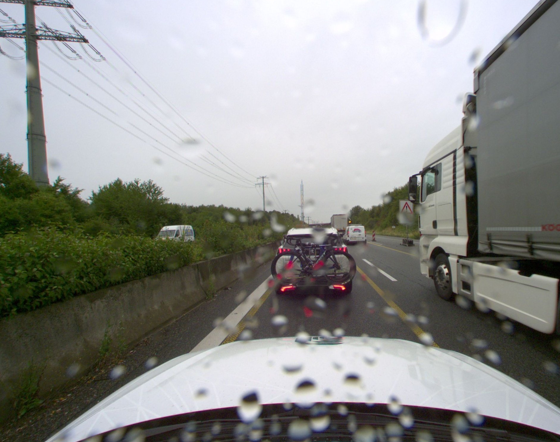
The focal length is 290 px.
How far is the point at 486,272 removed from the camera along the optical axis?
4027mm

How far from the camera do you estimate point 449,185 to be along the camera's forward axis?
17.0 ft

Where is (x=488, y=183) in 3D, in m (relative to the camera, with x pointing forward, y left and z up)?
(3.89, -3.06, 0.54)

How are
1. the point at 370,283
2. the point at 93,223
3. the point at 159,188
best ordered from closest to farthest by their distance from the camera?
the point at 370,283 < the point at 93,223 < the point at 159,188

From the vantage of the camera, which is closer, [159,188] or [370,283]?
[370,283]

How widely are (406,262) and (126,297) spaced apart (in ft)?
35.0

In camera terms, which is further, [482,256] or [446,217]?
[446,217]

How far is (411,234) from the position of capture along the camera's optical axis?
128 ft

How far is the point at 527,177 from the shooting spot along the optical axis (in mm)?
3145

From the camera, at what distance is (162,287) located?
204 inches

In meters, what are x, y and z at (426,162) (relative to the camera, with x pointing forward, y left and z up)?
(6.47, -3.49, 1.37)

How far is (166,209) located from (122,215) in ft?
27.1

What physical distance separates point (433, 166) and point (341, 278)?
3.23m

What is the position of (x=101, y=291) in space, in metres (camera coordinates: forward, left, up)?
(3.90, 2.21, -0.87)

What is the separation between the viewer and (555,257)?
2749mm

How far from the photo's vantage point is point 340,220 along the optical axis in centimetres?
5080

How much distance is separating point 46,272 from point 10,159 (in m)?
41.2

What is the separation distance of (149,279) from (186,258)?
1.35 metres

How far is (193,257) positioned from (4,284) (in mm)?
3593

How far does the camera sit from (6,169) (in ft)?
111

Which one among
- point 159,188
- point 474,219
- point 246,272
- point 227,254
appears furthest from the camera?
point 159,188

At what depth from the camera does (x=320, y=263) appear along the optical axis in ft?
19.2
